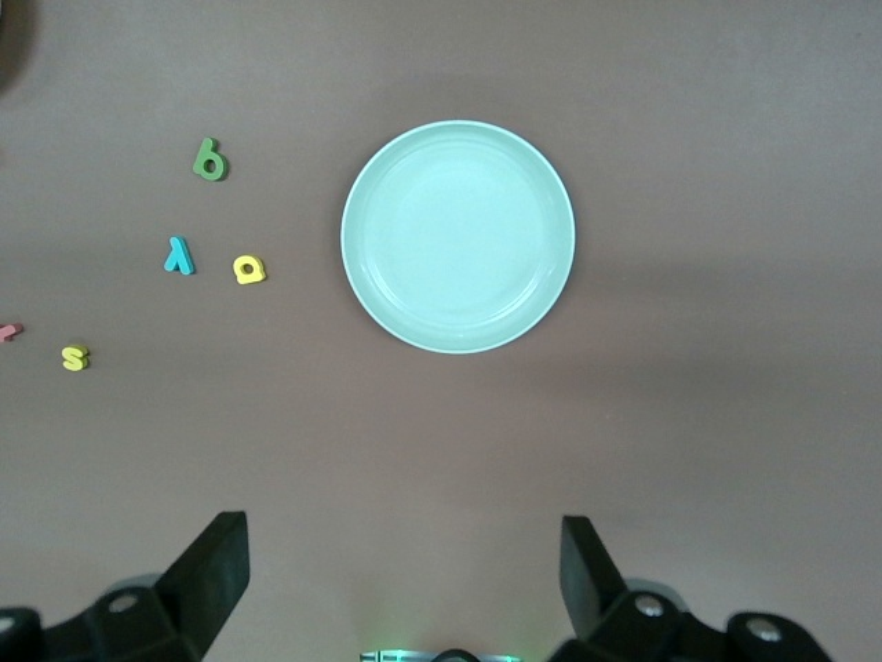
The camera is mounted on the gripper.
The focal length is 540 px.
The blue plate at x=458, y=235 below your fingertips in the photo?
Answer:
no
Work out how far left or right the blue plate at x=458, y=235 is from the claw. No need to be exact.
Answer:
26 millimeters right
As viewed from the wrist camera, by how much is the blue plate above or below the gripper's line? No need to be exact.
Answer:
110 millimeters up
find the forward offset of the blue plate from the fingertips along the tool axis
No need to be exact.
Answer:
323 millimeters
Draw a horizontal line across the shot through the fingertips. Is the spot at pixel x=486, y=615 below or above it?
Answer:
below
